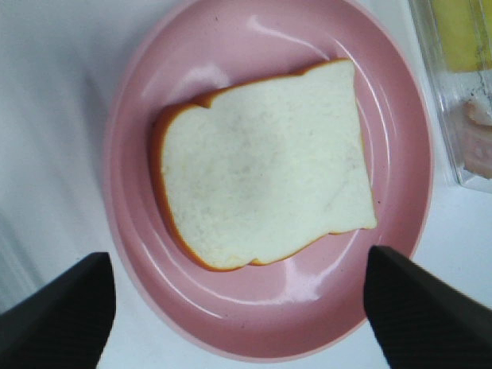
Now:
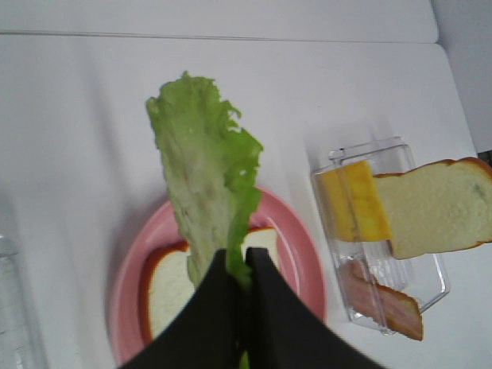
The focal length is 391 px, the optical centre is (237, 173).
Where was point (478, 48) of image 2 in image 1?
out of view
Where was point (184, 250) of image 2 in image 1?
[207, 106]
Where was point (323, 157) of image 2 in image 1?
out of view
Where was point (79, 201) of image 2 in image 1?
[23, 38]
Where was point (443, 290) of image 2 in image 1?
out of view
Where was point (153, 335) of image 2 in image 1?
[177, 232]
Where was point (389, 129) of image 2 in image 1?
out of view
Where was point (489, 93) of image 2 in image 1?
out of view
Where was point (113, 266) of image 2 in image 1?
[102, 139]
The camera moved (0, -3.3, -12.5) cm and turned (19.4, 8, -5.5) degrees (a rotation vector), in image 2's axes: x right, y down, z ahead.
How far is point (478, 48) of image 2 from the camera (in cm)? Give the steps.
In image 1: out of view, so can't triangulate
Depth ~ 66.9 cm
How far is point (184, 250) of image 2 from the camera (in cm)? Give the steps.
In image 1: (207, 106)
Lens distortion: small
Without the rotation = (207, 106) rotated by (-19.4, -8, 5.5) degrees = (151, 234)
Parallax in x = 151 - 184 = -33 px
Pixels from centre = 151 - 237 = -86 px
Depth = (focal length * move right - pixels from centre * move ahead) / parallax = (391 * 0 - (-86) * (-12.5)) / (-33) = (0 - 1075) / (-33) = -1075 / (-33) = 32.6 cm
